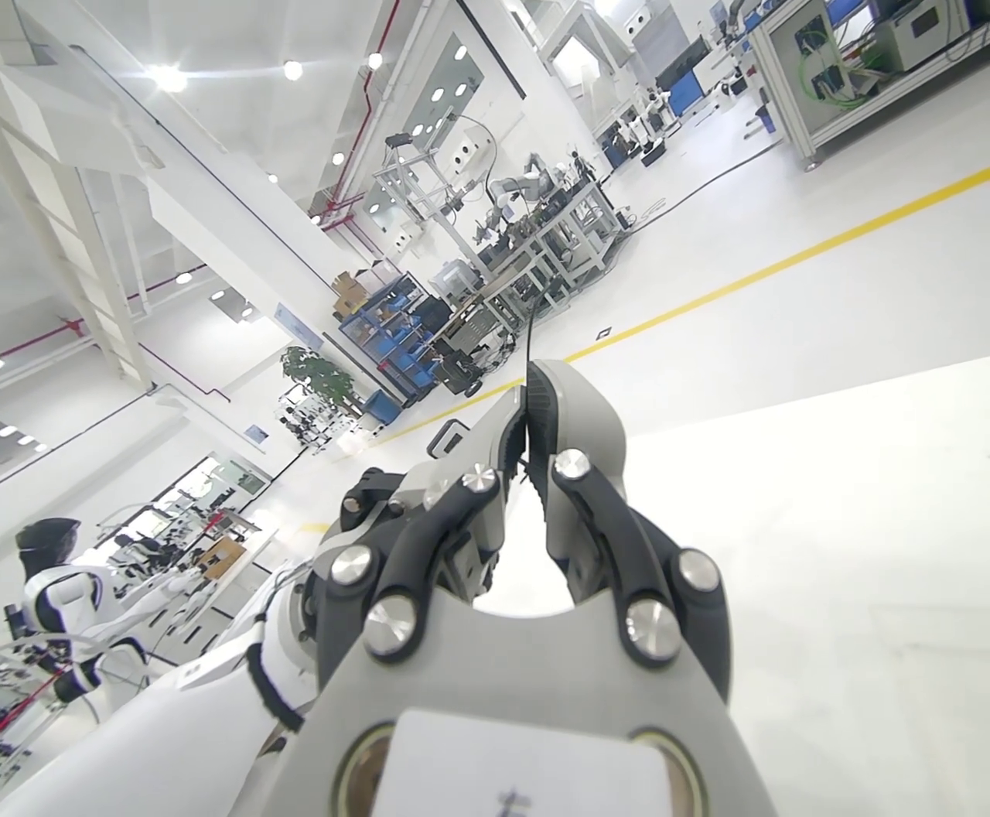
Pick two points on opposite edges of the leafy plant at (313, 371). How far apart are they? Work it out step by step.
True size ≈ 132.7 cm
Edges: (283, 352), (359, 401)
Apparent size = √((359 − 283)² + (401 − 352)²) = 90 px
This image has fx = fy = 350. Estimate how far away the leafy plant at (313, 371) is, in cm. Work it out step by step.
Distance = focal length × true size / apparent size = 350 × 132.7 / 90 = 516.1 cm
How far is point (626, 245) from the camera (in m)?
4.042
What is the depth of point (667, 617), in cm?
5.9
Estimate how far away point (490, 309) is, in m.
4.272
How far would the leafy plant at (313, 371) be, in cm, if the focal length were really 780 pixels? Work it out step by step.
Distance = focal length × true size / apparent size = 780 × 132.7 / 90 = 1150.1 cm
